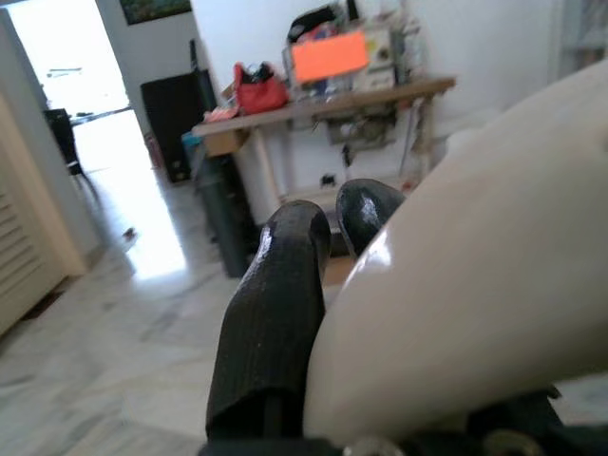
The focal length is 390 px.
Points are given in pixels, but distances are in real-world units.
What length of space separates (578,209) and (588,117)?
0.018m

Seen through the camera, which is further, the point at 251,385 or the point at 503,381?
the point at 251,385

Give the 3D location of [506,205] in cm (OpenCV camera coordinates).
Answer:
(3.4, -0.3, 6.4)

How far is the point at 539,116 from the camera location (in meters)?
0.072

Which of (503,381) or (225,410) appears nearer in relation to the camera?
(503,381)

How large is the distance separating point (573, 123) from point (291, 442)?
7.8 centimetres

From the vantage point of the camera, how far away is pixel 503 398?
2.55 inches

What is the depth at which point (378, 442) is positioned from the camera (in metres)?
0.113

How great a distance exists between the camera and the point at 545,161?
0.204 feet

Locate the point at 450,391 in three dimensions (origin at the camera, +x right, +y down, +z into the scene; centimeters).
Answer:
(2.5, 2.9, 6.6)

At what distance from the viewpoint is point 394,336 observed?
0.230ft

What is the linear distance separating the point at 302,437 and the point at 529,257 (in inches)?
2.15

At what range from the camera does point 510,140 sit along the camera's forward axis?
7.2 cm

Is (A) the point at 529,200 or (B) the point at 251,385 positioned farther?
(B) the point at 251,385

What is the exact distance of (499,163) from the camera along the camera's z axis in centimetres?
6.9

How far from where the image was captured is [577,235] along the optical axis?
2.28 inches

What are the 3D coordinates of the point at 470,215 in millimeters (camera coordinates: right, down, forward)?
(29, -1, 68)

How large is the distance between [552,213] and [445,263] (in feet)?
0.060

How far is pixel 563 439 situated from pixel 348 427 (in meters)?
0.053

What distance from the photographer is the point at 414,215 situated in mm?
79
